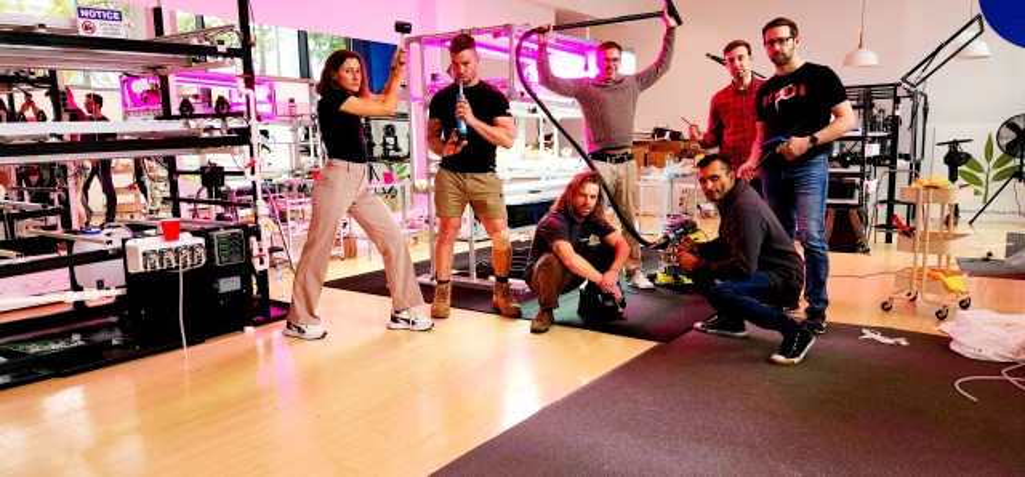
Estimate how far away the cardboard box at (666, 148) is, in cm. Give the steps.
Opposite edges: (648, 145), (689, 148)
Actual span: about 39.4 cm
Apparent span = sqrt((689 - 648)^2 + (148 - 145)^2) = 41 px
Focal length: about 720 px
Depth = focal length * actual span / apparent span = 720 * 39.4 / 41 = 691.9 cm
